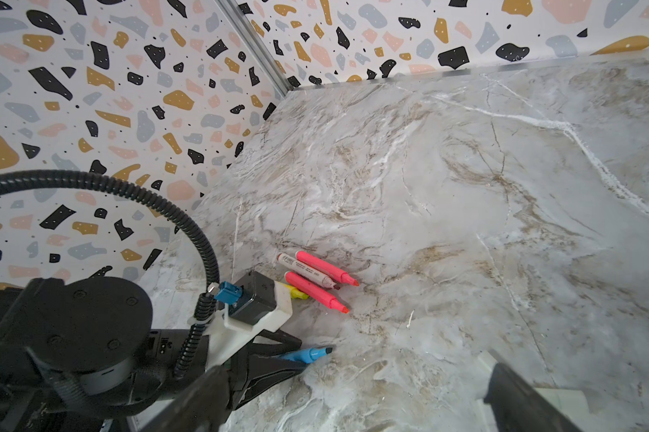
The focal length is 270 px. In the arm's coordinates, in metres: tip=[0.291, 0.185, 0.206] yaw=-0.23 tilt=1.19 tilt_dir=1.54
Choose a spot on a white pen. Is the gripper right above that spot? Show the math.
White pen: pixel (302, 269)
Spot straight below the gripper: (455, 422)
Gap right in the picture: about -0.170 m
Gap up in the picture: about 0.174 m
Picture right, in the arm's axes = (cos(yaw), sin(yaw)) = (cos(-0.23), sin(-0.23)) = (0.974, -0.228)
Picture up, in the arm's axes = (-sin(yaw), cos(yaw)) = (0.228, 0.974)
Move = gap right * picture right + gap up * picture up = -0.170 * (0.974, -0.228) + 0.174 * (0.228, 0.974) = (-0.126, 0.208) m
Goal = tip + move = (0.291, 0.185) + (-0.126, 0.208) = (0.165, 0.393) m
Distance to move = sqrt((-0.126)^2 + 0.208^2) = 0.243 m
Lined up (within 0.02 m)? 0.243 >= 0.02, so no
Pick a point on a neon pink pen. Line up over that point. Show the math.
Neon pink pen: pixel (339, 275)
Spot straight below the gripper: (455, 422)
Gap right in the picture: about -0.111 m
Gap up in the picture: about 0.152 m
Picture right, in the arm's axes = (cos(yaw), sin(yaw)) = (cos(-0.23), sin(-0.23)) = (0.974, -0.228)
Picture up, in the arm's axes = (-sin(yaw), cos(yaw)) = (0.228, 0.974)
Move = gap right * picture right + gap up * picture up = -0.111 * (0.974, -0.228) + 0.152 * (0.228, 0.974) = (-0.073, 0.173) m
Goal = tip + move = (0.291, 0.185) + (-0.073, 0.173) = (0.218, 0.358) m
Distance to move = sqrt((-0.073)^2 + 0.173^2) = 0.188 m
Lined up already (within 0.02 m)? 0.188 >= 0.02, so no
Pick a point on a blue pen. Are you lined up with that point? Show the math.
Blue pen: pixel (310, 354)
Spot straight below the gripper: (455, 422)
Gap right in the picture: about -0.149 m
Gap up in the picture: about 0.066 m
Picture right, in the arm's axes = (cos(yaw), sin(yaw)) = (cos(-0.23), sin(-0.23)) = (0.974, -0.228)
Picture up, in the arm's axes = (-sin(yaw), cos(yaw)) = (0.228, 0.974)
Move = gap right * picture right + gap up * picture up = -0.149 * (0.974, -0.228) + 0.066 * (0.228, 0.974) = (-0.130, 0.098) m
Goal = tip + move = (0.291, 0.185) + (-0.130, 0.098) = (0.161, 0.283) m
Distance to move = sqrt((-0.130)^2 + 0.098^2) = 0.163 m
Lined up (within 0.02 m)? 0.163 >= 0.02, so no
